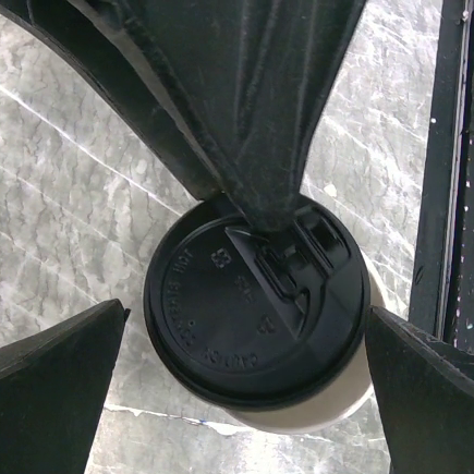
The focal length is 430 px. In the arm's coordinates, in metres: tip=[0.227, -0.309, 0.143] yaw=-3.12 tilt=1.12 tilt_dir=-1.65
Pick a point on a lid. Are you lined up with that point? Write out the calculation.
Lid: pixel (254, 315)
Spot straight below the gripper: (241, 315)
Gap right in the picture ≈ 0.004 m
Gap up in the picture ≈ 0.000 m
Picture right, in the arm's axes = (cos(yaw), sin(yaw)) = (cos(-3.12), sin(-3.12)) = (-1.000, -0.022)
Picture up, in the arm's axes = (-sin(yaw), cos(yaw)) = (0.022, -1.000)
Move = gap right · picture right + gap up · picture up = 0.004 · (-1.000, -0.022) + 0.000 · (0.022, -1.000) = (-0.004, 0.000) m
Goal = tip + move = (0.227, -0.309) + (-0.004, 0.000) = (0.223, -0.309) m
Length of the move = √((-0.004)² + 0.000²) = 0.004 m
Lined up (within 0.02 m)? 0.004 < 0.02, so yes
